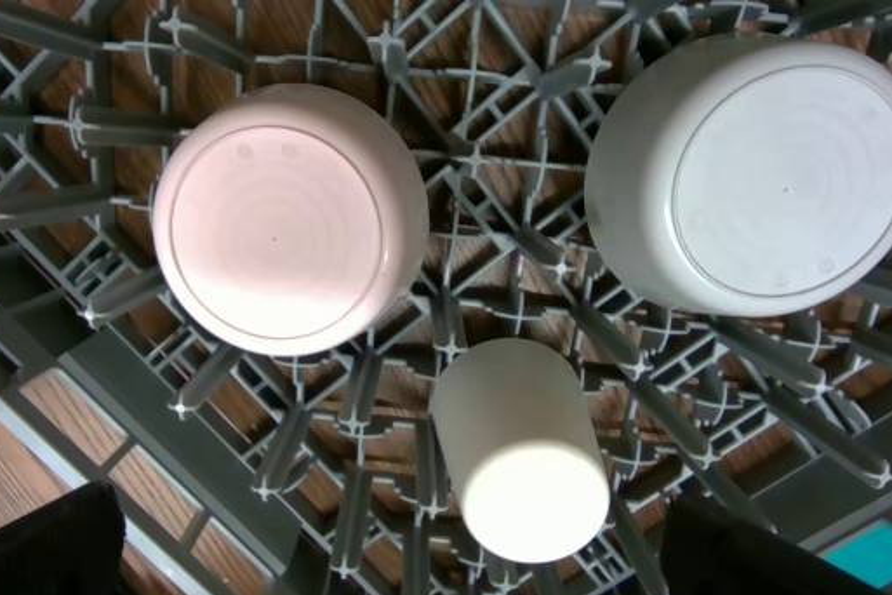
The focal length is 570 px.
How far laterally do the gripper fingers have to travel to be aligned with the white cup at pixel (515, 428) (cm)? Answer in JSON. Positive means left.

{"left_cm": -4.7}

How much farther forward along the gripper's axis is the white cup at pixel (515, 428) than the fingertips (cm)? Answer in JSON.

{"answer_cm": 10.5}

